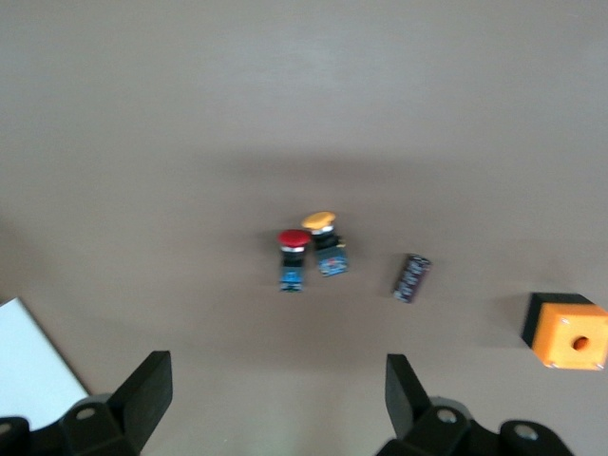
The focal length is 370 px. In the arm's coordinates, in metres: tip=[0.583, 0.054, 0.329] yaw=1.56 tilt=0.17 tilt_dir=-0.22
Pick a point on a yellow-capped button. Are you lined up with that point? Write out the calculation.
Yellow-capped button: at (317, 220)
Spot straight below the gripper: (304, 205)
Gap right in the picture ≈ 0.017 m
Gap up in the picture ≈ -0.015 m
Picture right, in the arm's axes = (cos(yaw), sin(yaw)) = (cos(1.56), sin(1.56)) = (0.011, 1.000)
Picture up, in the arm's axes = (-sin(yaw), cos(yaw)) = (-1.000, 0.011)
Move = gap right * picture right + gap up * picture up = 0.017 * (0.011, 1.000) + (-0.015) * (-1.000, 0.011) = (0.015, 0.017) m
Target = tip + move = (0.583, 0.054) + (0.015, 0.017) = (0.598, 0.071) m
Length of the move = sqrt(0.015^2 + 0.017^2) = 0.023 m
Lined up (within 0.02 m)? 0.023 >= 0.02, so no
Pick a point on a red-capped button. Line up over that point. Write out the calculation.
Red-capped button: at (292, 237)
Spot straight below the gripper: (304, 205)
Gap right in the picture ≈ -0.016 m
Gap up in the picture ≈ -0.037 m
Picture right, in the arm's axes = (cos(yaw), sin(yaw)) = (cos(1.56), sin(1.56)) = (0.011, 1.000)
Picture up, in the arm's axes = (-sin(yaw), cos(yaw)) = (-1.000, 0.011)
Move = gap right * picture right + gap up * picture up = -0.016 * (0.011, 1.000) + (-0.037) * (-1.000, 0.011) = (0.037, -0.016) m
Target = tip + move = (0.583, 0.054) + (0.037, -0.016) = (0.620, 0.038) m
Length of the move = sqrt(0.037^2 + (-0.016)^2) = 0.040 m
Already lined up (within 0.02 m)? 0.040 >= 0.02, so no
